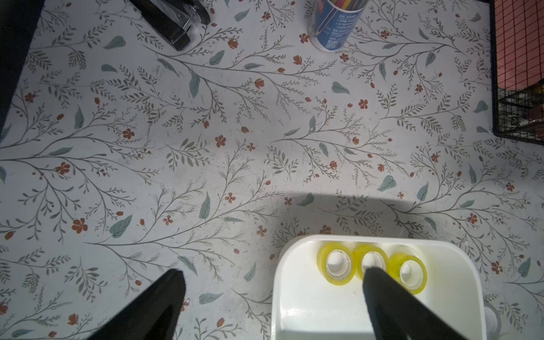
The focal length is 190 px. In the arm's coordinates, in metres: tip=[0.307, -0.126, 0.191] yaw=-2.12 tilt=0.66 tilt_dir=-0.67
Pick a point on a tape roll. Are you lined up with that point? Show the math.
Tape roll: pixel (335, 256)
Where the gripper would land if it went straight down: (259, 232)
Error right in the picture ≈ 0.108 m
Error up in the picture ≈ -0.033 m
Picture right, in the arm's axes = (cos(yaw), sin(yaw)) = (cos(-2.12), sin(-2.12)) = (-0.522, -0.853)
Picture up, in the arm's axes = (-sin(yaw), cos(yaw)) = (0.853, -0.522)
Move = error right × picture right + error up × picture up = 0.108 × (-0.522, -0.853) + (-0.033) × (0.853, -0.522) = (-0.085, -0.075) m
Target = tip + move = (0.307, -0.126) + (-0.085, -0.075) = (0.222, -0.201) m
Length of the move = √((-0.085)² + (-0.075)²) = 0.113 m
Lined up (within 0.02 m)? 0.113 ≥ 0.02, so no
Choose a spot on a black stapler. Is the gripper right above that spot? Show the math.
Black stapler: pixel (170, 16)
Where the gripper would land if it went straight down: (259, 232)
Error right in the picture ≈ -0.133 m
Error up in the picture ≈ 0.286 m
Picture right, in the arm's axes = (cos(yaw), sin(yaw)) = (cos(-2.12), sin(-2.12)) = (-0.522, -0.853)
Picture up, in the arm's axes = (-sin(yaw), cos(yaw)) = (0.853, -0.522)
Move = error right × picture right + error up × picture up = -0.133 × (-0.522, -0.853) + 0.286 × (0.853, -0.522) = (0.313, -0.036) m
Target = tip + move = (0.307, -0.126) + (0.313, -0.036) = (0.620, -0.162) m
Length of the move = √(0.313² + (-0.036)²) = 0.315 m
Lined up (within 0.02 m)? 0.315 ≥ 0.02, so no
